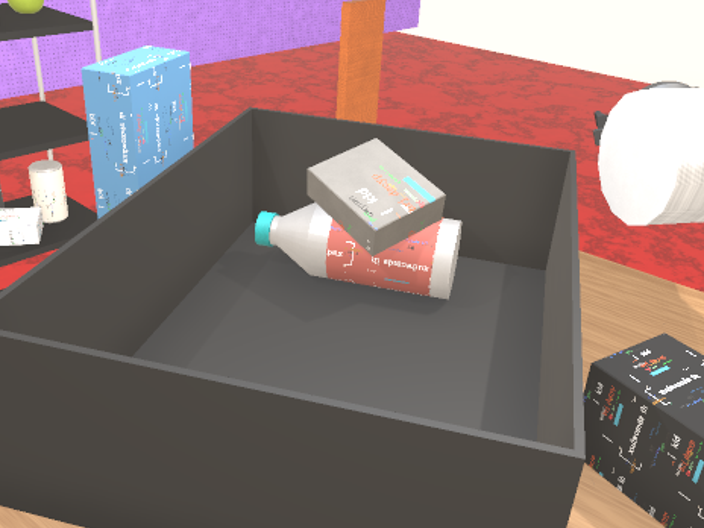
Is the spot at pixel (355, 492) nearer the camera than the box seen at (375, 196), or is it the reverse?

spot at pixel (355, 492)

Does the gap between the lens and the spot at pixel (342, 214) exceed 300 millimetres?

yep

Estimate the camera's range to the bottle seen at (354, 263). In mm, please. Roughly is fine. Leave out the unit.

628

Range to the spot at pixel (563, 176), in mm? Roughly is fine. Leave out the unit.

664

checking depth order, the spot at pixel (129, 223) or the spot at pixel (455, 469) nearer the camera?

spot at pixel (455, 469)

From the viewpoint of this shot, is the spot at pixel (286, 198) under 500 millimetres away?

nope

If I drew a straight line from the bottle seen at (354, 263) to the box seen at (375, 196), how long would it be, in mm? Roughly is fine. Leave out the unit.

62

